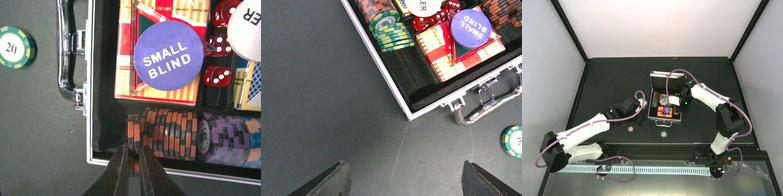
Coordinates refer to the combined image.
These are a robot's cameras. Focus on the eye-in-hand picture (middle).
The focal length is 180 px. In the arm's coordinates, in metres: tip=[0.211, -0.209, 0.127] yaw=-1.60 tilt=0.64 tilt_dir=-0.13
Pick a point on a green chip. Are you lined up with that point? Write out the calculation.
Green chip: pixel (518, 141)
Going straight down, the gripper lands at: (399, 157)
Offset right in the image: about 0.146 m
Offset up in the image: about 0.019 m
Image right, in the arm's axes = (cos(yaw), sin(yaw)) = (cos(-1.60), sin(-1.60)) = (-0.029, -1.000)
Image up, in the arm's axes = (-sin(yaw), cos(yaw)) = (1.000, -0.029)
Move = offset right * image right + offset up * image up = 0.146 * (-0.029, -1.000) + 0.019 * (1.000, -0.029) = (0.015, -0.147) m
New position = tip + move = (0.211, -0.209) + (0.015, -0.147) = (0.226, -0.356) m
Distance to move = sqrt(0.015^2 + (-0.147)^2) = 0.148 m
Lined up (within 0.02 m)? 0.148 >= 0.02, so no
